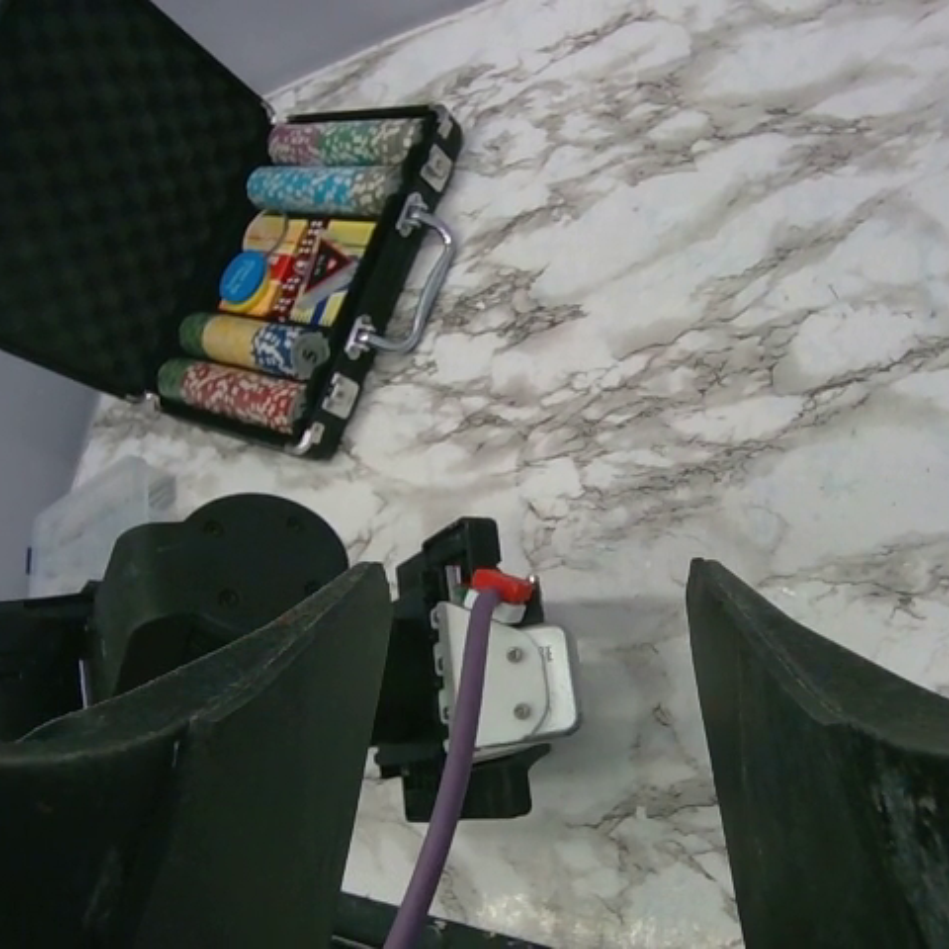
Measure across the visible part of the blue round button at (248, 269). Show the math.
True span ~ 4.7 cm
Edge pixels: (228, 299), (259, 253)
Apparent span = sqrt((259 - 228)**2 + (299 - 253)**2) = 55 px
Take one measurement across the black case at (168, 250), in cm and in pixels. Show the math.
True span ~ 29.8 cm
Edge pixels: (116, 394), (232, 74)
Apparent span = sqrt((232 - 116)**2 + (394 - 74)**2) = 340 px
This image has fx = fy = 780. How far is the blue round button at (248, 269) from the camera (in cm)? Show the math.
Depth = focal length * true span / apparent span = 780 * 4.7 / 55 = 66.7 cm
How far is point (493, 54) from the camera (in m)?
0.655
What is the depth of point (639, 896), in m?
0.393
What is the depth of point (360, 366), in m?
0.590
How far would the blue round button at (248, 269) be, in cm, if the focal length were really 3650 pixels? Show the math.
Depth = focal length * true span / apparent span = 3650 * 4.7 / 55 = 311.9 cm
